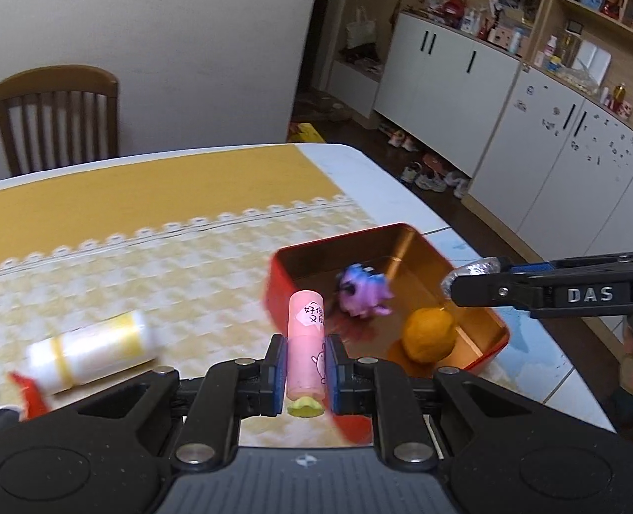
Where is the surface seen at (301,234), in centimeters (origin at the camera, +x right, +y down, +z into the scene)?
(-1.9, -2.8, 46.6)

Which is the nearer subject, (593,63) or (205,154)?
(205,154)

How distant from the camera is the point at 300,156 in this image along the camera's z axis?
617 mm

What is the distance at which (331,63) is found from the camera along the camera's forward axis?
2.867 metres

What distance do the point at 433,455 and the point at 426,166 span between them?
2.515 m

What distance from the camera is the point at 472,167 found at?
2.060m

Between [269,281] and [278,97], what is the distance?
1165 millimetres

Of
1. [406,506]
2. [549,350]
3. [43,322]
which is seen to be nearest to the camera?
[406,506]

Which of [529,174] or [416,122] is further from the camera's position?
[416,122]

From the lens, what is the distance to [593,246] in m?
1.507

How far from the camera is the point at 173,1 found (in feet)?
2.857

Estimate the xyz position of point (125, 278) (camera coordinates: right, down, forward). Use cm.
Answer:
(-20.0, 2.2, 35.5)

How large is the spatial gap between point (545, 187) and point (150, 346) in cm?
200.3

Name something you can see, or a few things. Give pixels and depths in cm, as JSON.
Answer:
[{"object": "pink tube", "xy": [306, 346], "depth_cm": 14.4}]

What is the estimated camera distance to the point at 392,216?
1.790 ft

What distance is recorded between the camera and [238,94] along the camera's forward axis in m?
1.224

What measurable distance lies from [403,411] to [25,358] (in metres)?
0.343

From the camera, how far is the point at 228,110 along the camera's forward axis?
1.248 meters
